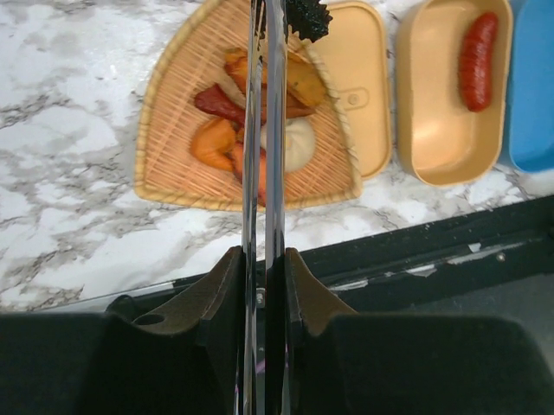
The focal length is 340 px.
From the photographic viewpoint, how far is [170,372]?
0.168ft

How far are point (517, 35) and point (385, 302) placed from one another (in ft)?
1.146

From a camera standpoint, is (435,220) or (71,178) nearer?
(71,178)

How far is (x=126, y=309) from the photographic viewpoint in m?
0.420

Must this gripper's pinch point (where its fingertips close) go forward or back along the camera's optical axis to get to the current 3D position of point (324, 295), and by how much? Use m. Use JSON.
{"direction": "back", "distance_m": 0.058}

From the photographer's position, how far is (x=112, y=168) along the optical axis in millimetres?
365

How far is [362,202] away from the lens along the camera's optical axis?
1.366 feet

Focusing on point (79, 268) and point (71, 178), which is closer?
point (71, 178)

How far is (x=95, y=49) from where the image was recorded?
32.4 cm

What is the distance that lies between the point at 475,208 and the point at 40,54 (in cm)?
51.9

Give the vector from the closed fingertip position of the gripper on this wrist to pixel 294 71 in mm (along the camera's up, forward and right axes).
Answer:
(149, 164, 21)

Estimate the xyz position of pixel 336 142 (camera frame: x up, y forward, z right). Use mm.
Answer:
(71, 346, 58)

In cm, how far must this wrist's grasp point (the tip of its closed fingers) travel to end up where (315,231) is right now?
27.8

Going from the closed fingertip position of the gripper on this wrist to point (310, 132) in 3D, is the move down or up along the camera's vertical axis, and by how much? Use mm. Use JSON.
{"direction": "up", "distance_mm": 97}

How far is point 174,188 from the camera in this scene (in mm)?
350

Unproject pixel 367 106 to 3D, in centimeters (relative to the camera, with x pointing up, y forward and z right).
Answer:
(11.4, 36.7, 9.5)

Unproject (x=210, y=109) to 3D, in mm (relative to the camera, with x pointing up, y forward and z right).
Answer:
(99, 329, -67)

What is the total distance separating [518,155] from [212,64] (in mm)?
376

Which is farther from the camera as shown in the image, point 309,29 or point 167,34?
point 167,34

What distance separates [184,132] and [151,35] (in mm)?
96

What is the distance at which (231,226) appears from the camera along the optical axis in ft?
1.333

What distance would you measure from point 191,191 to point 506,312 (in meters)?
0.491

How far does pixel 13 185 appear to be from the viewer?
359 mm

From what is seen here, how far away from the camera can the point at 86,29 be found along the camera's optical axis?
318 mm

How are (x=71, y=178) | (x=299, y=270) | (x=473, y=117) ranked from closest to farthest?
(x=299, y=270) < (x=71, y=178) < (x=473, y=117)

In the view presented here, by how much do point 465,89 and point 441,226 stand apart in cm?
17.3

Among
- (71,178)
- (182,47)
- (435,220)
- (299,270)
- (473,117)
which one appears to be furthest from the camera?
(435,220)
